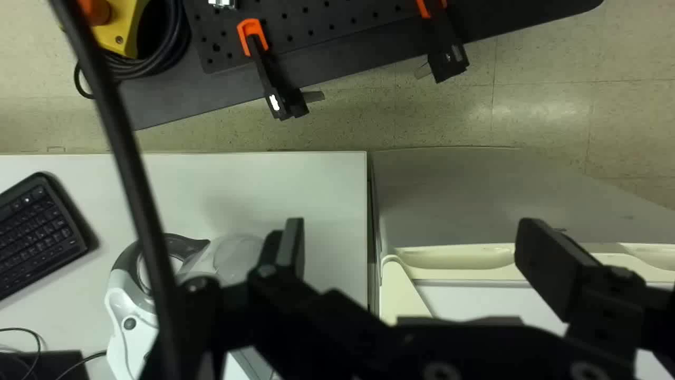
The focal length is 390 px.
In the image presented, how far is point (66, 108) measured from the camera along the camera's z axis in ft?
4.641

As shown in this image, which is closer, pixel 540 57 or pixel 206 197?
pixel 206 197

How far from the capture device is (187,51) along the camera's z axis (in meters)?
0.505

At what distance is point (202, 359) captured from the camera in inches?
3.24

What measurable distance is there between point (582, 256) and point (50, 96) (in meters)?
1.749

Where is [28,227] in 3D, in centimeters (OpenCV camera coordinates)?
(-54.3, 6.3, 67.9)

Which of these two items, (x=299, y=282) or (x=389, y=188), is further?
(x=389, y=188)

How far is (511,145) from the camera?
4.064ft

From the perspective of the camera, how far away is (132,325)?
1.302 ft

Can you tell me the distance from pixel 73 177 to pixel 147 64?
0.300 meters

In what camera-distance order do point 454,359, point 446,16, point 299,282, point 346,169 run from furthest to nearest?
point 346,169
point 446,16
point 299,282
point 454,359

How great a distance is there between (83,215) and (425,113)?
97.4cm

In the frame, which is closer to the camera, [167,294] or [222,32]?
[167,294]

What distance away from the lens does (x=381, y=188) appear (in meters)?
0.789

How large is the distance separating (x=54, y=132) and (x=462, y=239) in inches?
61.37

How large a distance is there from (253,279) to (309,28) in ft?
1.385

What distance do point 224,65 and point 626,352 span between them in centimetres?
49.3

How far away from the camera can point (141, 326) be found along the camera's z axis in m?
0.395

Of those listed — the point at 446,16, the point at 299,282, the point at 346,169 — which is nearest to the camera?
the point at 299,282

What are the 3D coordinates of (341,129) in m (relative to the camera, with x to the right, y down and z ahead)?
(0.009, -0.208, 1.302)

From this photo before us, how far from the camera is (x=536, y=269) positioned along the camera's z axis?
146 mm

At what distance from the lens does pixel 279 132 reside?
4.377 feet

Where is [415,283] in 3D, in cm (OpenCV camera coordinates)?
(9.4, 11.4, 47.6)
